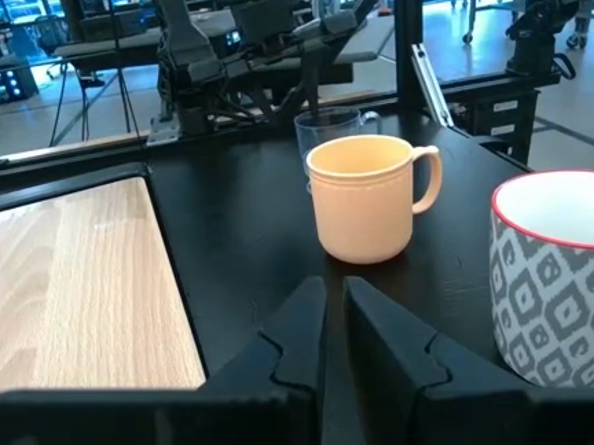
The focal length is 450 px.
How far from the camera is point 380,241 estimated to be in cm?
36.3

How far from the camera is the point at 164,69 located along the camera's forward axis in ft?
2.189

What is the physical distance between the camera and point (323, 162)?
1.269 feet

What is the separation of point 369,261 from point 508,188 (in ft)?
0.470

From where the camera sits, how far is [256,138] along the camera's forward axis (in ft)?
2.420

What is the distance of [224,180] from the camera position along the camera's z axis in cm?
59.5

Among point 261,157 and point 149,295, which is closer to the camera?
point 149,295

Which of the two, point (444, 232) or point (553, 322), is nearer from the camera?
point (553, 322)

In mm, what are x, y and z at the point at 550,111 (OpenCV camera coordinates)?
(1822, -795, 3188)

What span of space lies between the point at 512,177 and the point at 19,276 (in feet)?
1.632

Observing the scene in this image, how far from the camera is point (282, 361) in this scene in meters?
0.064

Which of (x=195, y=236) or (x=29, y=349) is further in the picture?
(x=195, y=236)

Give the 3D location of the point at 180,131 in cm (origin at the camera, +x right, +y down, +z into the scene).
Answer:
(-19.5, -15.4, 74.7)

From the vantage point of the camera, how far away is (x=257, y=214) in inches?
19.50

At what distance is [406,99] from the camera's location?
766mm

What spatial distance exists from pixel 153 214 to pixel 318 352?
1.320ft

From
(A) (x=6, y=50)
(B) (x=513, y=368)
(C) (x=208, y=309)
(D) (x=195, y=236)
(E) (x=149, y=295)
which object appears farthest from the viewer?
(A) (x=6, y=50)

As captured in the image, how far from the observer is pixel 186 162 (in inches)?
26.57

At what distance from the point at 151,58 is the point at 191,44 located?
0.632m

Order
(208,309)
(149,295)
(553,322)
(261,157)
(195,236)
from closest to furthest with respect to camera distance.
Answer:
(553,322)
(149,295)
(208,309)
(195,236)
(261,157)

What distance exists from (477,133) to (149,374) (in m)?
0.753

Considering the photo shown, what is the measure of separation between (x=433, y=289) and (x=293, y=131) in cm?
45.8

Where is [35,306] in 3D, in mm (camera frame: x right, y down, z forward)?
(-193, 62, 324)
